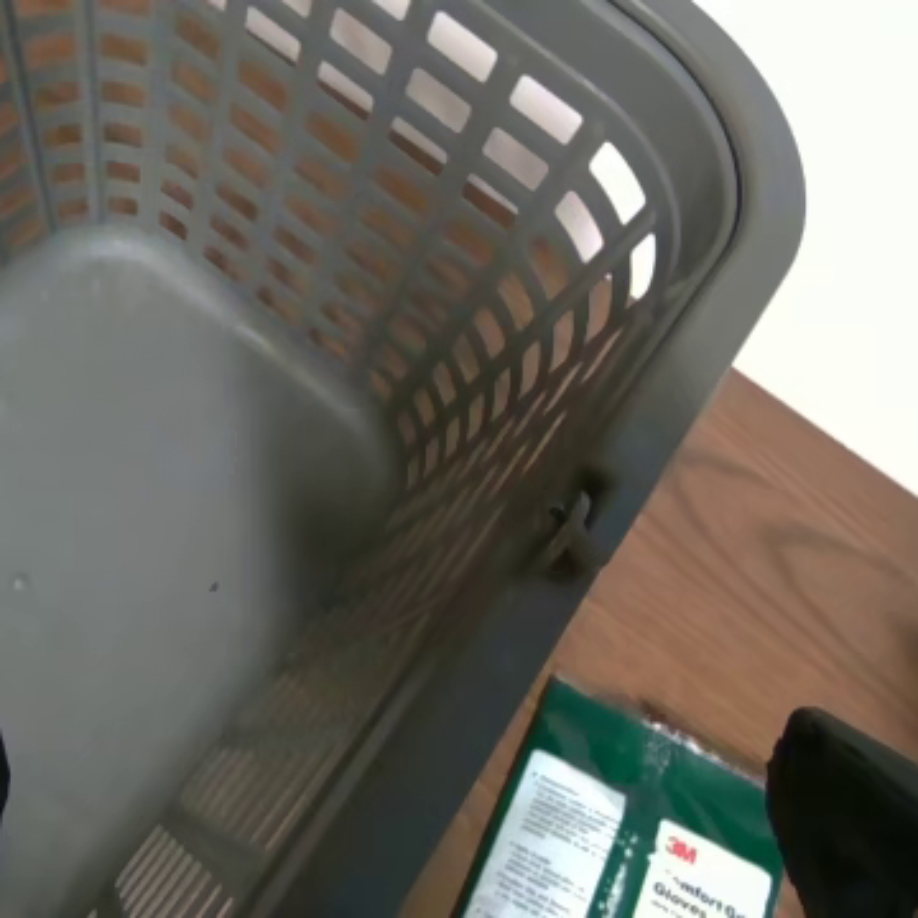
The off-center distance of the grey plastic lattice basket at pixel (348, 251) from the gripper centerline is 20 mm left.
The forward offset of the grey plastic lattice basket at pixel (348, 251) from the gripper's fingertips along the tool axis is 320 mm.
